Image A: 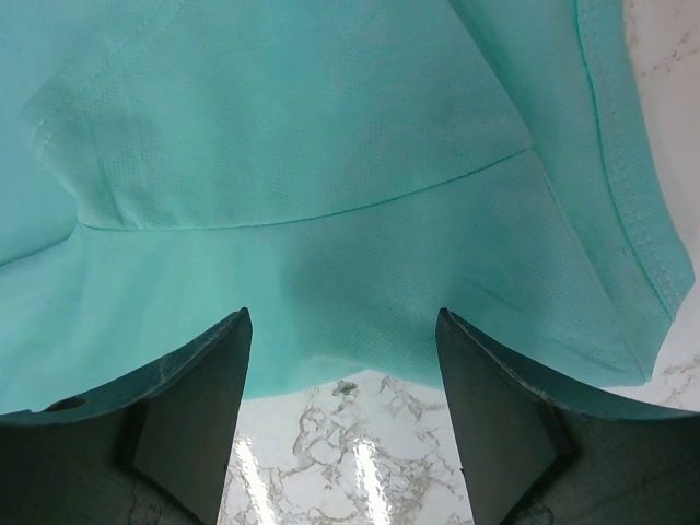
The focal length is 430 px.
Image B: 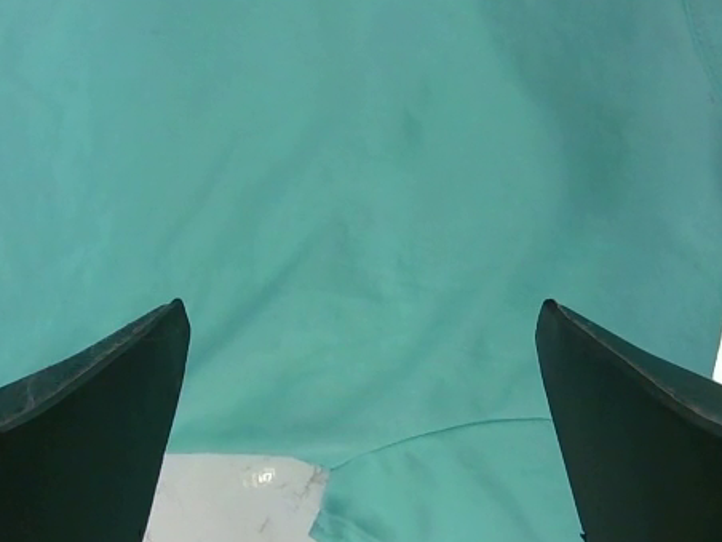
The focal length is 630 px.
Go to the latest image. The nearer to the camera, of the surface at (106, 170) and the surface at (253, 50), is the surface at (253, 50).
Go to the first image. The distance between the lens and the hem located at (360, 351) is 0.176 m.
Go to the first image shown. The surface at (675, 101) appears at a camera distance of 0.137 m.
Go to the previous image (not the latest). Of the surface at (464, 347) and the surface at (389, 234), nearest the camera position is the surface at (464, 347).
